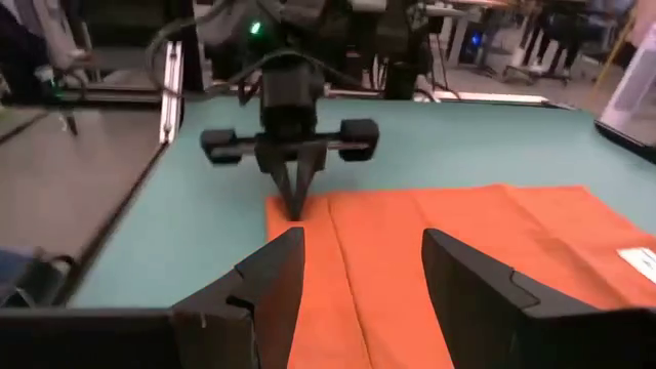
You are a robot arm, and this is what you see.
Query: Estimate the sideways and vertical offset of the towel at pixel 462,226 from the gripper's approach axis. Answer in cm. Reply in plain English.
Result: To center the towel at pixel 462,226 on the tool axis, the gripper moves 13.4 cm right and 11.1 cm down.
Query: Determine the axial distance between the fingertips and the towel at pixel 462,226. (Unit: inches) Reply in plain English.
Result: Moving straight along its axis, the tool tip reaches the level of the towel at pixel 462,226 after 8.9 in.
